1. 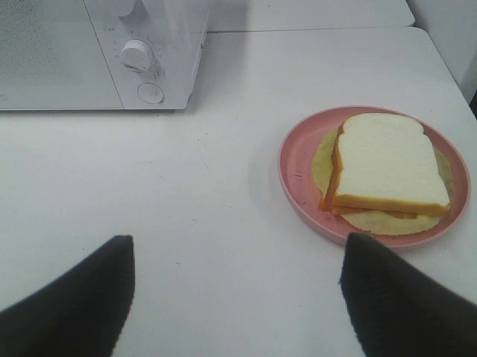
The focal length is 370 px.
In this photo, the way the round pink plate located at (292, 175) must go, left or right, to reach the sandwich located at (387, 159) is right.
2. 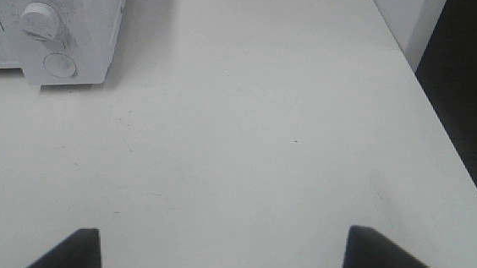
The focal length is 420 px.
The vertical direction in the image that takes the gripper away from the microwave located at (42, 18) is down.
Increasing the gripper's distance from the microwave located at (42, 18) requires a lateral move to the right.
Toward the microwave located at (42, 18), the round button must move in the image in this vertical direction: up.
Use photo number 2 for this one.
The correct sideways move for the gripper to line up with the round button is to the left.
